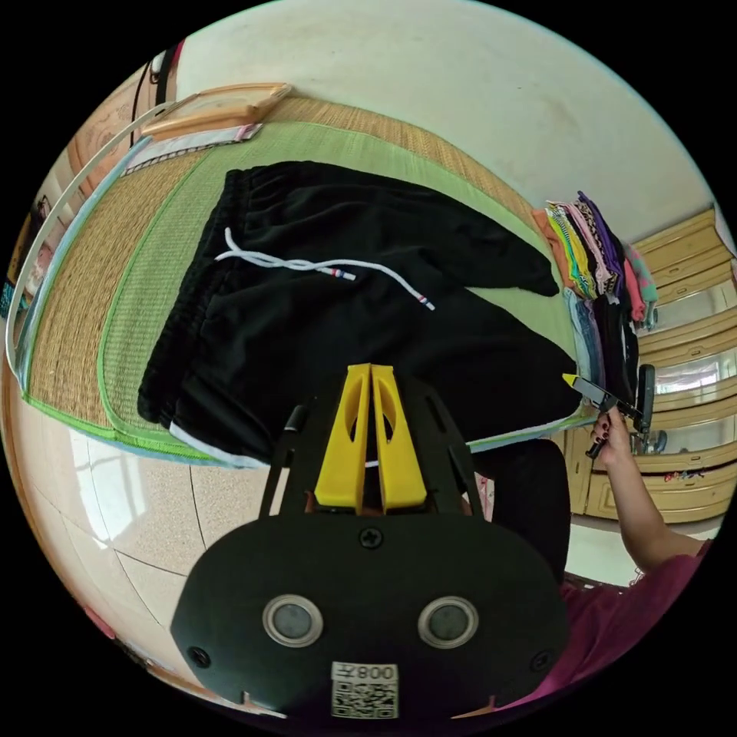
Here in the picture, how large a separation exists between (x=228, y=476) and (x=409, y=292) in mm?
971

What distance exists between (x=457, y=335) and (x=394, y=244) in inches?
8.01

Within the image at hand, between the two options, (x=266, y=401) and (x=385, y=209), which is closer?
(x=266, y=401)

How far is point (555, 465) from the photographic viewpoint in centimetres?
43.4

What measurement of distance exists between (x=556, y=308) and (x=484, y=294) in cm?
49.5

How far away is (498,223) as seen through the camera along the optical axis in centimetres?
52.6

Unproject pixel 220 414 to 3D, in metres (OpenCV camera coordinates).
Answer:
(-0.175, 0.046, 0.214)

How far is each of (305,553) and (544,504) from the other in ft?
2.068

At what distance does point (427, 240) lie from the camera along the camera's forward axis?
15.20 inches

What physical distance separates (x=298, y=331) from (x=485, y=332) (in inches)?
13.51

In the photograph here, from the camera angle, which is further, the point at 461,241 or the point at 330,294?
the point at 461,241

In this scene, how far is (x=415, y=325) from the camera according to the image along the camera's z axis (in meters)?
0.338

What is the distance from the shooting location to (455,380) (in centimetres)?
36.0

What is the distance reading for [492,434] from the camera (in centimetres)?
38.1

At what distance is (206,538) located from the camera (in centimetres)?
65.3

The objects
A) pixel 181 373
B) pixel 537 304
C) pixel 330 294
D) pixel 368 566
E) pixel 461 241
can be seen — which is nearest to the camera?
pixel 368 566

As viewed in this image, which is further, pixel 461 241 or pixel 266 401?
pixel 461 241

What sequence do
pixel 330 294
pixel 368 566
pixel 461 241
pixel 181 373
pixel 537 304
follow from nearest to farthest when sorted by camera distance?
pixel 368 566 → pixel 181 373 → pixel 330 294 → pixel 461 241 → pixel 537 304

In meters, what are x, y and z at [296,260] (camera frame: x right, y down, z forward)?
(-0.112, -0.173, 0.289)

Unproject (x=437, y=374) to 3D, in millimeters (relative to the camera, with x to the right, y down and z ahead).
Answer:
(110, -2, 348)

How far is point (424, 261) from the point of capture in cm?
35.5

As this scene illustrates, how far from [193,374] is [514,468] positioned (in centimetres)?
72.4

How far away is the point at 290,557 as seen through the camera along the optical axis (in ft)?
0.136
